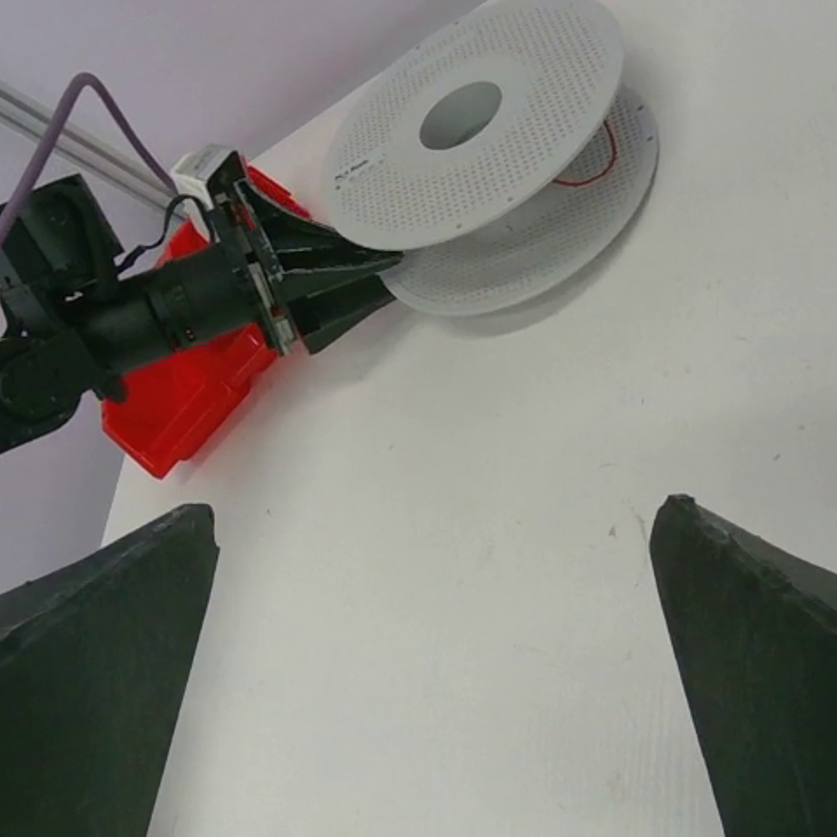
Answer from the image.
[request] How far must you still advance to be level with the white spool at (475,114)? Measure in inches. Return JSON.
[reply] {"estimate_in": 14.6}
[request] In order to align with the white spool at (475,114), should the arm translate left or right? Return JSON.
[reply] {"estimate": "right"}
